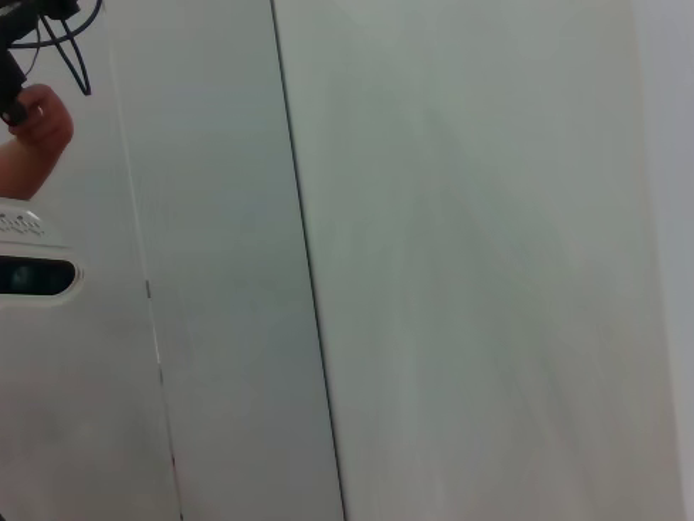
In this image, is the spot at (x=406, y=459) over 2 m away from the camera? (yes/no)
No
